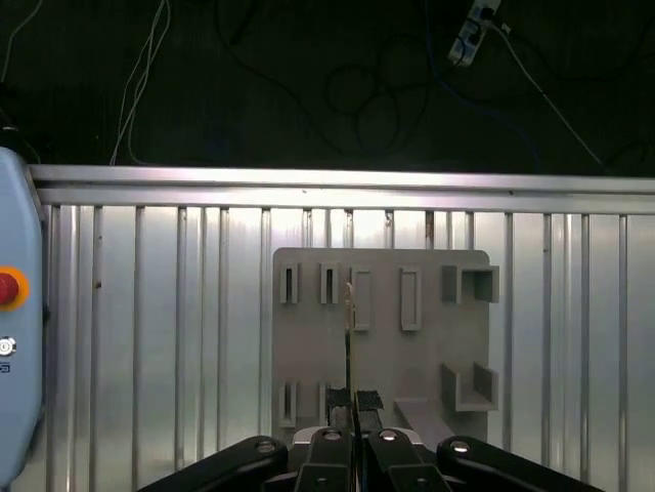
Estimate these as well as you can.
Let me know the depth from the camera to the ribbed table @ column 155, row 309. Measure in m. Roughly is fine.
0.38 m, roughly.

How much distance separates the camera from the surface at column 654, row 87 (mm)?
1285 mm from the camera.

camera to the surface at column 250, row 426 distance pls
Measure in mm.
That's 386 mm.

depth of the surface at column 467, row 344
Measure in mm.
The camera is 388 mm from the surface at column 467, row 344.

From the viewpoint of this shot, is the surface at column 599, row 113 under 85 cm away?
no

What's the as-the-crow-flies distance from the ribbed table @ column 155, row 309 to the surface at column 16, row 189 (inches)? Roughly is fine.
I'd say 6 in.

